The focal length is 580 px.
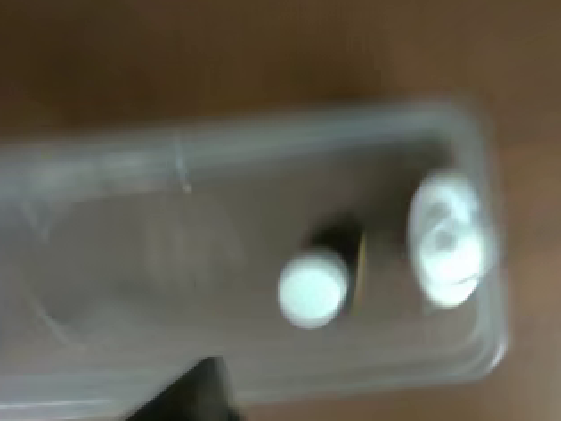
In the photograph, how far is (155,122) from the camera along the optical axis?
405mm

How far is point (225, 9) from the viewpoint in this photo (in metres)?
0.39

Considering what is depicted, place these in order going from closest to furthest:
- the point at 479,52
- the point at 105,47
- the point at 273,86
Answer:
the point at 479,52 → the point at 273,86 → the point at 105,47

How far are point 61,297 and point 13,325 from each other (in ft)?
0.13

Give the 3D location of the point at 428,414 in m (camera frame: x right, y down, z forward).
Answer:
(0.096, 0.132, 0.370)

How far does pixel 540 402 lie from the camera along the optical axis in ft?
1.15

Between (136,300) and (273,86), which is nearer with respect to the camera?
(273,86)

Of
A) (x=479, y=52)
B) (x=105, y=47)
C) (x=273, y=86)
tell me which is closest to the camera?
(x=479, y=52)

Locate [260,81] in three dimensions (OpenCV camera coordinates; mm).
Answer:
(-11, -85, 385)

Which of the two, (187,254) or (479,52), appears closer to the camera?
(479,52)

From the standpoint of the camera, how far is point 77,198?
0.42 meters

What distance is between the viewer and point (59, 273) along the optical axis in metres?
0.43

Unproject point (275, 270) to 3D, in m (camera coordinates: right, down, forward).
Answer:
(-0.001, 0.039, 0.390)

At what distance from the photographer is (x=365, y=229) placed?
373mm

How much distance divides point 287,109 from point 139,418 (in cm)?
31.9

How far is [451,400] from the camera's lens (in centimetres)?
36.6

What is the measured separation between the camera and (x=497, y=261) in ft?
1.16

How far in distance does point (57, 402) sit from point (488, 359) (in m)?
0.29

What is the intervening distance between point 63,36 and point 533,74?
31.5 cm

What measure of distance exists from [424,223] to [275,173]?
162mm

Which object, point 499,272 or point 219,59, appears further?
point 219,59

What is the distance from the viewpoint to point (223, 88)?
39.1 centimetres

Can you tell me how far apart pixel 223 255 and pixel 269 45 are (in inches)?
5.58
